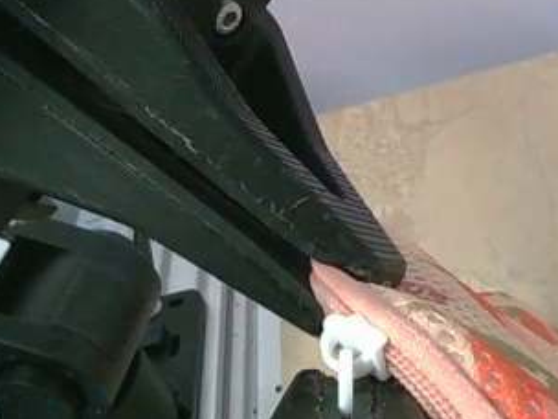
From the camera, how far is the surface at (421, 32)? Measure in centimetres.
Around 58.7 cm.
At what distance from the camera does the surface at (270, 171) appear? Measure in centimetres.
Around 10.5 cm.
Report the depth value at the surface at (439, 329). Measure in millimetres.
Around 90 mm.
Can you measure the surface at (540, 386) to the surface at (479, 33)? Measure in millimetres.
Around 541 mm.
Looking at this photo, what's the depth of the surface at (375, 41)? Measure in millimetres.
Around 593 mm.
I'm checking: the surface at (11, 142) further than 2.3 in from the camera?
Yes.
